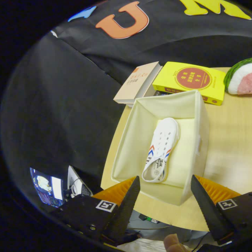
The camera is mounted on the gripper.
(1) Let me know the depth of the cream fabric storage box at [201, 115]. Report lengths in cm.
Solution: 18.0 cm
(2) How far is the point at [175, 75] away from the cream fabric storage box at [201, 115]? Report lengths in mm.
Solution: 269 mm
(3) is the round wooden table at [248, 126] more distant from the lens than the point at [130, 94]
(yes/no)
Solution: No
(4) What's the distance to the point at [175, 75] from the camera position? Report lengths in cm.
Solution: 35.8 cm
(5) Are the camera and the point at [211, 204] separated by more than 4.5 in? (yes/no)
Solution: No
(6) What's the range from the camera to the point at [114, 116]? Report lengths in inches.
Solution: 38.7 in
